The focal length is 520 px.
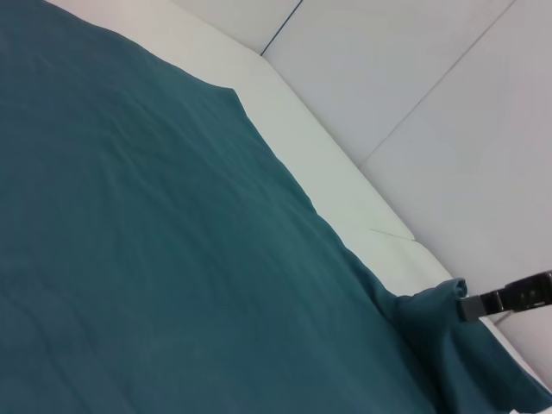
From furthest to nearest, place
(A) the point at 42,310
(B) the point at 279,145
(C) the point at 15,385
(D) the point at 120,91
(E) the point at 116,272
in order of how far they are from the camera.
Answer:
(B) the point at 279,145, (D) the point at 120,91, (E) the point at 116,272, (A) the point at 42,310, (C) the point at 15,385

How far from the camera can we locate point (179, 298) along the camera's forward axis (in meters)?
0.356

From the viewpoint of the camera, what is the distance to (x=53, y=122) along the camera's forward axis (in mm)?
414

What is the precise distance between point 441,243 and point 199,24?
599 millimetres

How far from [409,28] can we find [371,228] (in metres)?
0.413

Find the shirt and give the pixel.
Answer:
[173,259]

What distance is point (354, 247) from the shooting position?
66.7cm

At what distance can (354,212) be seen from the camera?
0.783m

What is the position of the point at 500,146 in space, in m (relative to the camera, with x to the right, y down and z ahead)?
(0.367, -0.103, 0.845)

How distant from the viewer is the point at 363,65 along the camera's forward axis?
1.021 metres

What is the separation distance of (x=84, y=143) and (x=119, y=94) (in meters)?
0.129

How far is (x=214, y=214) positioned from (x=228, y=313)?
12.3cm

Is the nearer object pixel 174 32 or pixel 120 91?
pixel 120 91

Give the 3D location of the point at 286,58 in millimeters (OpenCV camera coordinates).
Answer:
(36, -333, 1151)

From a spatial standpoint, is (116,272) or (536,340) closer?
(116,272)

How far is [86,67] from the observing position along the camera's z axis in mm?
526

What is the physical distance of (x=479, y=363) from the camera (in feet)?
1.641

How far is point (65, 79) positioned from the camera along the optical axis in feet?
1.568
